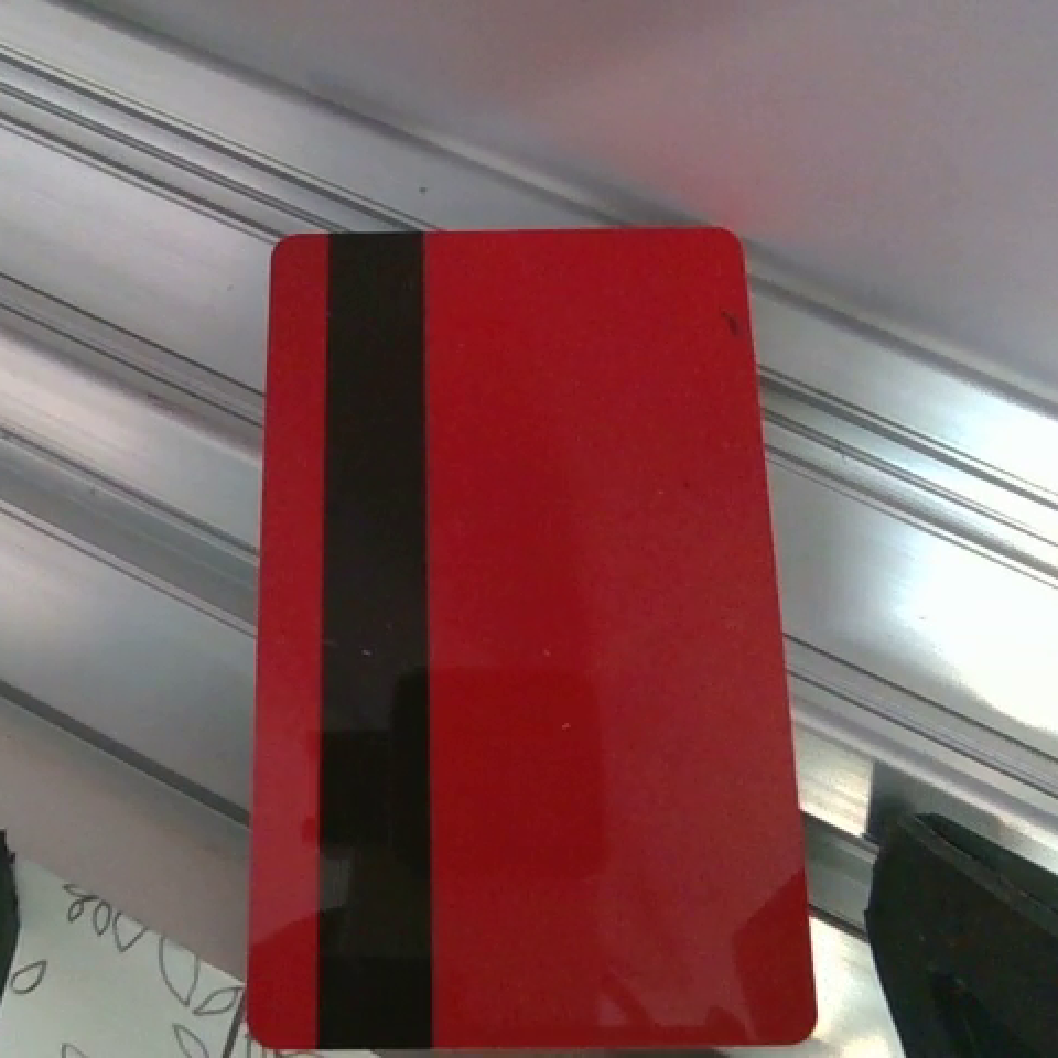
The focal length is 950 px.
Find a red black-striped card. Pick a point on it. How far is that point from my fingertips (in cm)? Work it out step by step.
Where the fingertips would meet: pixel (453, 874), depth ≈ 9.5 cm
Red black-striped card: pixel (530, 869), depth ≈ 9.1 cm
Forward = object depth − fingertip depth = 9.1 − 9.5 = -0.4 cm
Right of the fingertips ≈ 0.7 cm
Down from the fingertips ≈ -0.2 cm
Distance = √(forward² + right² + down²) = √((-0.4)² + 0.7² + (-0.2)²) = 0.8 cm
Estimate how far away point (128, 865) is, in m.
0.099
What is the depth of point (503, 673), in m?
0.096
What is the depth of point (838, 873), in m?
0.100
